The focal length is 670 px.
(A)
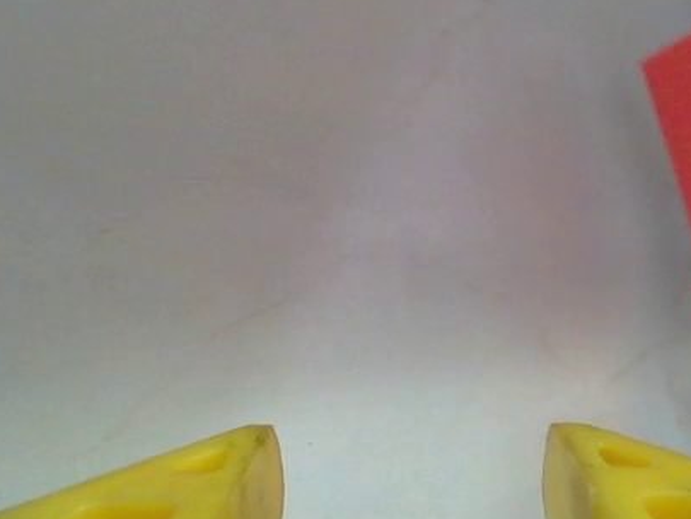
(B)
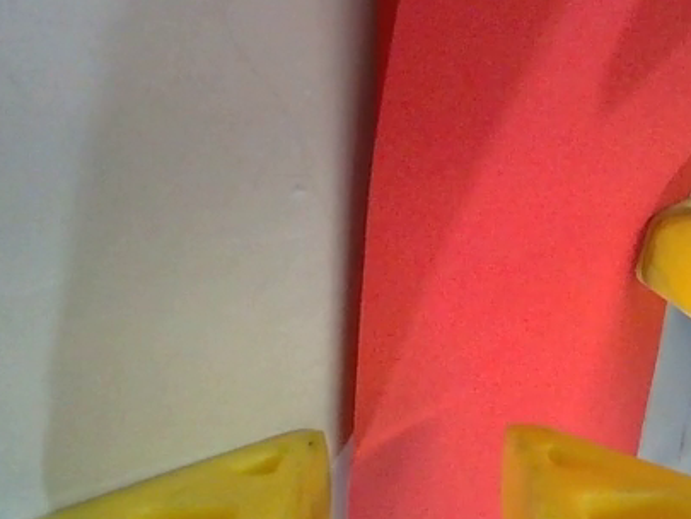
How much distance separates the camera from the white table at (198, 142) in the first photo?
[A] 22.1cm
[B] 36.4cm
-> A
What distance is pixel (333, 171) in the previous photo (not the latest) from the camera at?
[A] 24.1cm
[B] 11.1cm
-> A
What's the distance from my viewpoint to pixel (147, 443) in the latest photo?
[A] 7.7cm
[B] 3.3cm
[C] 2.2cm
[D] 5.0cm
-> A
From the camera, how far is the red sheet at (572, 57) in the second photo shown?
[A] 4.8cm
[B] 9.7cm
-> B
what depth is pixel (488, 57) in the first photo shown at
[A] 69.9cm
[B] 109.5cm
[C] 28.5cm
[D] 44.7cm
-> C
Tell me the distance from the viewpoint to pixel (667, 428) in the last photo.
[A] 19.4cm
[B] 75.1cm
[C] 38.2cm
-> A
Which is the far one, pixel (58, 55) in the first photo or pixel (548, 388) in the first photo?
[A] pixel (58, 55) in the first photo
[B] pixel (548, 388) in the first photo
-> B
